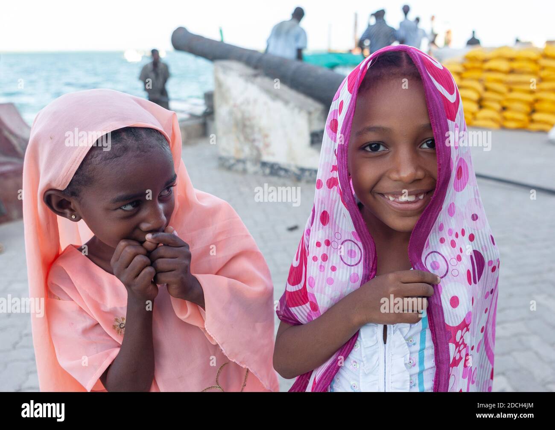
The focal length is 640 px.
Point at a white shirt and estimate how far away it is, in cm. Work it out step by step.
Position in the image: (389, 360)
Endpoints: (329, 384), (433, 345)
Apparent size = sqrt((433 - 329)**2 + (384 - 345)**2) = 111 px
Actual size ~ 12.5 cm
Distance = focal length * actual size / apparent size = 640 * 12.5 / 111 = 72.1 cm
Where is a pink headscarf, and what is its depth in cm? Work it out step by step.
Position in the image: (427, 242)
Endpoints: (377, 53), (435, 389)
Apparent size = sqrt((435 - 377)**2 + (389 - 53)**2) = 341 px
Actual size ~ 39.2 cm
Distance = focal length * actual size / apparent size = 640 * 39.2 / 341 = 73.6 cm
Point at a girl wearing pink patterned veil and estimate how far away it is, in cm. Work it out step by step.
Position in the image: (393, 242)
Endpoints: (382, 389), (404, 45)
Apparent size = sqrt((404 - 382)**2 + (389 - 45)**2) = 345 px
Actual size ~ 39.0 cm
Distance = focal length * actual size / apparent size = 640 * 39.0 / 345 = 72.3 cm
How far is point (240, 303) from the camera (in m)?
0.821
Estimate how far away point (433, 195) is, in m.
0.703
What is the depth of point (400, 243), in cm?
76.7
